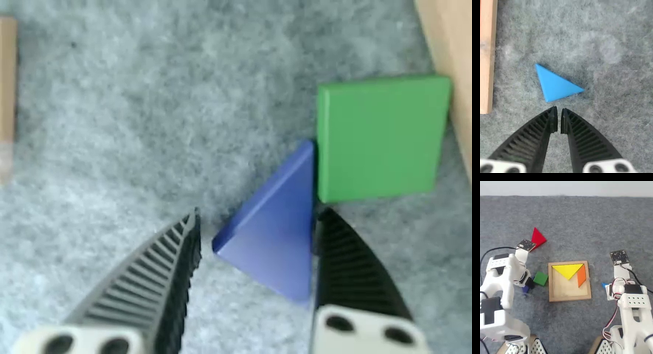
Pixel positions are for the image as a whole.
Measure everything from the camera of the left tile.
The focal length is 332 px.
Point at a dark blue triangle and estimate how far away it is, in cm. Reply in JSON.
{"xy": [276, 229], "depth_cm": 11.5}
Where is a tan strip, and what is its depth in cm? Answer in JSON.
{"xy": [6, 95], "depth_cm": 9.9}
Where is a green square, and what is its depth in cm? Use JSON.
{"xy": [379, 137], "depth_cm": 10.1}
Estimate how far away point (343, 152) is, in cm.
10.3
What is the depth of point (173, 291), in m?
0.09
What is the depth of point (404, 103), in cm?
9.7
